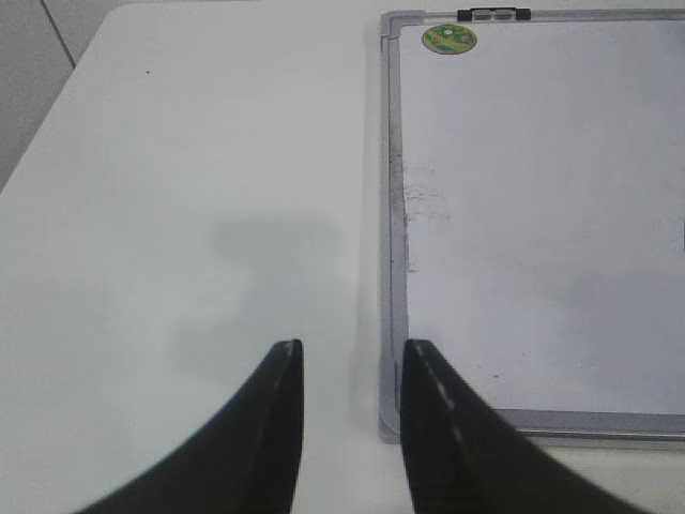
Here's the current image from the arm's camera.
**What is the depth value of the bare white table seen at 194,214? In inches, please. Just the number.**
16.8

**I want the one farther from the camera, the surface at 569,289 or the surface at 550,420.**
surface at 569,289

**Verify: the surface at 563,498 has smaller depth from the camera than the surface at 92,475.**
yes

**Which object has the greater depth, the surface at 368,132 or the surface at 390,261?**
surface at 368,132

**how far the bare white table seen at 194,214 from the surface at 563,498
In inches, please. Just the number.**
15.5

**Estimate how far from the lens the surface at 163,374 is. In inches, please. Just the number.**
13.3

